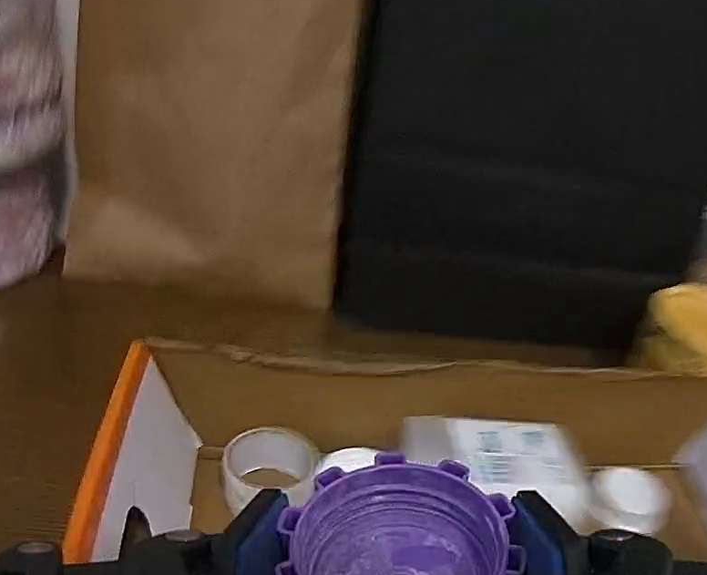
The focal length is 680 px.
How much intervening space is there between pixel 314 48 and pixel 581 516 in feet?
1.078

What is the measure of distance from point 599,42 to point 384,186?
169mm

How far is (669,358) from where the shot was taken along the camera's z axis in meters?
0.380

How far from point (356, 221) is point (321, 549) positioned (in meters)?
0.329

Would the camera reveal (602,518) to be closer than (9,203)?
Yes

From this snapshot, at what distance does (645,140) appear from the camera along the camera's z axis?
420 mm

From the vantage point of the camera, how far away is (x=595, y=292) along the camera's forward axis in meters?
0.471

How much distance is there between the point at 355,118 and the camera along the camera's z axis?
0.444m

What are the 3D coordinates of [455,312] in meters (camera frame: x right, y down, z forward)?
(0.072, 0.017, 0.478)

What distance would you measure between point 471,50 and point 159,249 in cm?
25.9

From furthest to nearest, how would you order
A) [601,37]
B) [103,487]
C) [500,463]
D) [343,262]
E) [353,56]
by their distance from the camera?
[343,262], [353,56], [601,37], [500,463], [103,487]

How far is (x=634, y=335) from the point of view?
48.3cm

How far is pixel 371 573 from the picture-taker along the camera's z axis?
0.443ft

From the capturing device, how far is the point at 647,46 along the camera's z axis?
1.283 ft

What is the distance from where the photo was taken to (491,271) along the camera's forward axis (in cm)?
46.3

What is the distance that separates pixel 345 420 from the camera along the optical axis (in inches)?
13.33

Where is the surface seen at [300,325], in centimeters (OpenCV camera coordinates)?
(-3.7, 2.6, 47.4)

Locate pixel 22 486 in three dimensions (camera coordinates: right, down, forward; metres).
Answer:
(-0.172, 0.098, 0.310)

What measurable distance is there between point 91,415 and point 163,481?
0.338ft

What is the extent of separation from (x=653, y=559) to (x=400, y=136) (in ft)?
1.188

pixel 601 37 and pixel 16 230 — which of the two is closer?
pixel 601 37

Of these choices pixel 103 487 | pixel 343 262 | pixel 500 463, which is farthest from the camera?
pixel 343 262

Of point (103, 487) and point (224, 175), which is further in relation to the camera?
point (224, 175)
